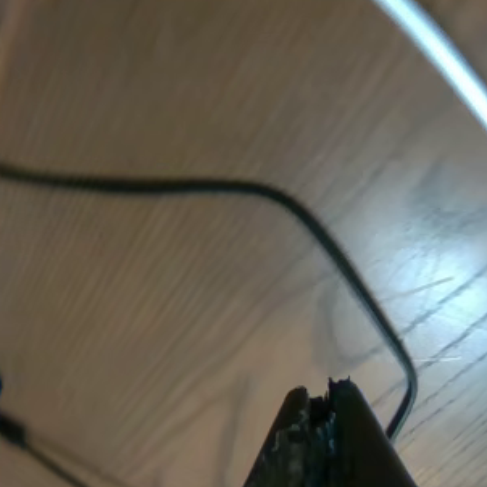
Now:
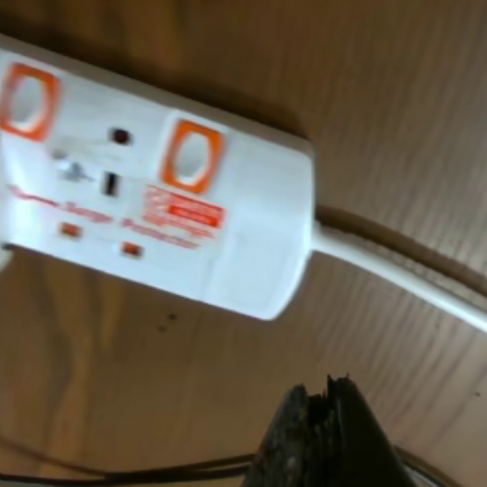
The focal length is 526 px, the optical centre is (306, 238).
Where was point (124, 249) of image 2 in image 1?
out of view
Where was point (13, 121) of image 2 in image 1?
out of view
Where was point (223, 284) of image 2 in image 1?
out of view
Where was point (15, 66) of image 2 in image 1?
out of view
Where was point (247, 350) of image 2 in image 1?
[186, 37]
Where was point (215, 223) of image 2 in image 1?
out of view
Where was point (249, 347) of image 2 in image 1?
[188, 33]
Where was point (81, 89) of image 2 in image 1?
out of view
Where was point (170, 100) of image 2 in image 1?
out of view
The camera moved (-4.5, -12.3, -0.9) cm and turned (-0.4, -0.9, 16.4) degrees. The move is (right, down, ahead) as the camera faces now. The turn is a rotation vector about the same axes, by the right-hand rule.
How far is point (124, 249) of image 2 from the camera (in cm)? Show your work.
In image 1: out of view, so can't triangulate
Estimated depth ≈ 18.9 cm
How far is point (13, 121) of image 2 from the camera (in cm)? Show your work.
In image 1: out of view, so can't triangulate
Estimated depth ≈ 16.9 cm
